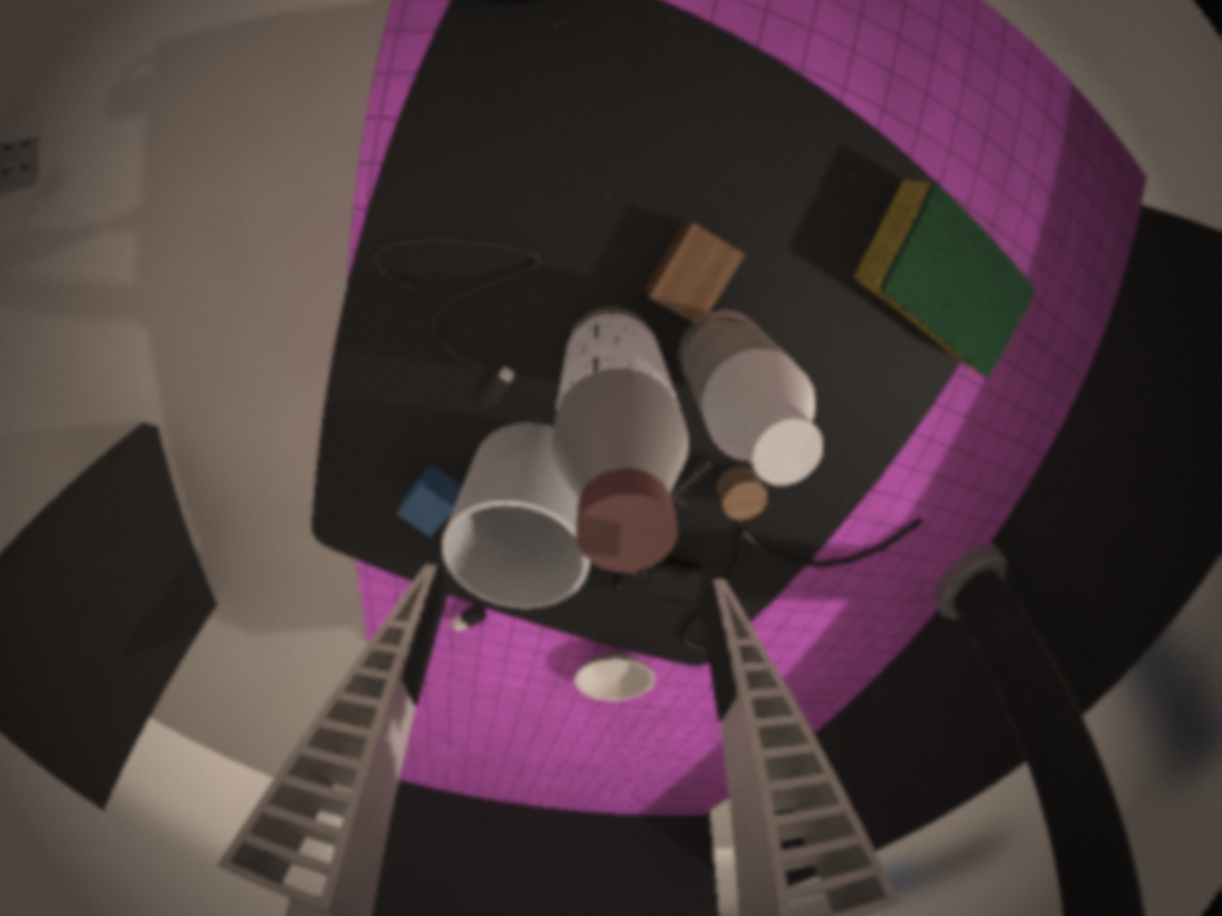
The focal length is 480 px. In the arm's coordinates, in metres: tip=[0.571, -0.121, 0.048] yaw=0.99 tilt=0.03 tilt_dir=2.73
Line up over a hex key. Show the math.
Hex key: at (689, 479)
Going straight down, the gripper lands at: (579, 500)
Gap right in the image ≈ 0.073 m
Gap up in the image ≈ -0.079 m (measured parallel to the ground, though from here the point appears above the landing spot)
Image right, in the arm's axes = (cos(yaw), sin(yaw)) = (cos(0.99), sin(0.99)) = (0.549, 0.836)
Image up, in the arm's axes = (-sin(yaw), cos(yaw)) = (-0.836, 0.549)
Move = gap right × image right + gap up × image up = 0.073 × (0.549, 0.836) + (-0.079) × (-0.836, 0.549) = (0.106, 0.018) m
Target = tip + move = (0.571, -0.121) + (0.106, 0.018) = (0.677, -0.103) m
Length of the move = √(0.106² + 0.018²) = 0.108 m
Already lined up (within 0.02 m)? 0.108 ≥ 0.02, so no
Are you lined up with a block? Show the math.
Block: at (694, 272)
Going straight down, the gripper lands at: (579, 500)
Gap right in the image ≈ 0.053 m
Gap up in the image ≈ 0.060 m
Image right, in the arm's axes = (cos(yaw), sin(yaw)) = (cos(0.99), sin(0.99)) = (0.549, 0.836)
Image up, in the arm's axes = (-sin(yaw), cos(yaw)) = (-0.836, 0.549)
Move = gap right × image right + gap up × image up = 0.053 × (0.549, 0.836) + 0.060 × (-0.836, 0.549) = (-0.021, 0.077) m
Target = tip + move = (0.571, -0.121) + (-0.021, 0.077) = (0.550, -0.044) m
Length of the move = √((-0.021)² + 0.077²) = 0.080 m
Lined up (within 0.02 m)? 0.080 ≥ 0.02, so no
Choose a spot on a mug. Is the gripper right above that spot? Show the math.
Mug: at (514, 537)
Going straight down, the gripper lands at: (579, 500)
Gap right in the image ≈ -0.043 m
Gap up in the image ≈ -0.124 m
Image right, in the arm's axes = (cos(yaw), sin(yaw)) = (cos(0.99), sin(0.99)) = (0.549, 0.836)
Image up, in the arm's axes = (-sin(yaw), cos(yaw)) = (-0.836, 0.549)
Move = gap right × image right + gap up × image up = -0.043 × (0.549, 0.836) + (-0.124) × (-0.836, 0.549) = (0.080, -0.104) m
Target = tip + move = (0.571, -0.121) + (0.080, -0.104) = (0.651, -0.225) m
Length of the move = √(0.080² + (-0.104)²) = 0.131 m
Lined up (within 0.02 m)? 0.131 ≥ 0.02, so no
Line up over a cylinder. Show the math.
Cylinder: at (742, 492)
Going straight down, the gripper lands at: (579, 500)
Gap right in the image ≈ 0.107 m
Gap up in the image ≈ -0.078 m
Image right, in the arm's axes = (cos(yaw), sin(yaw)) = (cos(0.99), sin(0.99)) = (0.549, 0.836)
Image up, in the arm's axes = (-sin(yaw), cos(yaw)) = (-0.836, 0.549)
Move = gap right × image right + gap up × image up = 0.107 × (0.549, 0.836) + (-0.078) × (-0.836, 0.549) = (0.124, 0.047) m
Target = tip + move = (0.571, -0.121) + (0.124, 0.047) = (0.695, -0.074) m
Length of the move = √(0.124² + 0.047²) = 0.133 m
Already lined up (within 0.02 m)? 0.133 ≥ 0.02, so no
